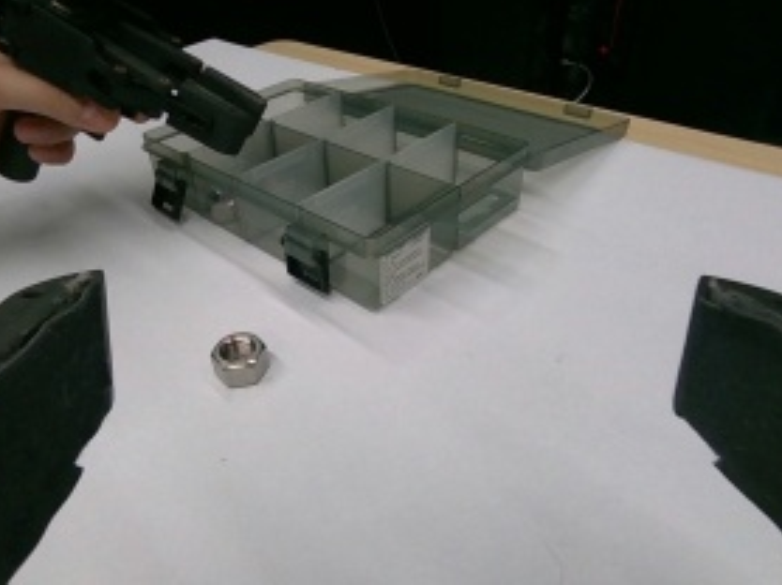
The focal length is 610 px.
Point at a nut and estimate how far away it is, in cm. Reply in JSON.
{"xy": [237, 352], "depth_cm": 26.4}
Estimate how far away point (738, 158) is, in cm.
42.6
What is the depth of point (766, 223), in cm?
32.3
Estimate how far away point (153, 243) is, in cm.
35.6
